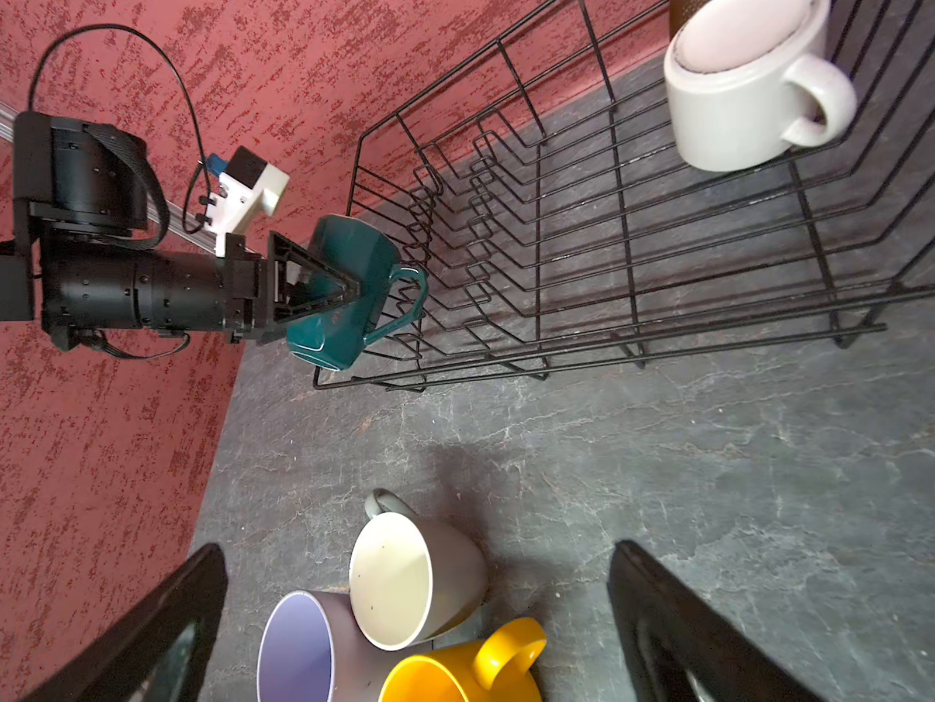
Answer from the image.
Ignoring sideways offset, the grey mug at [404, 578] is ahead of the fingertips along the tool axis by 16 cm.
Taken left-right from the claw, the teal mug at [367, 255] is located 3 cm to the left.
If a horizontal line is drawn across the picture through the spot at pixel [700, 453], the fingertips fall below it.
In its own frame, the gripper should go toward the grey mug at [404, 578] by 0 cm to the left and 24 cm down.
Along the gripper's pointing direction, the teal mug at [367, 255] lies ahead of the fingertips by 27 cm.
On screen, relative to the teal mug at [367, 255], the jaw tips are lower.
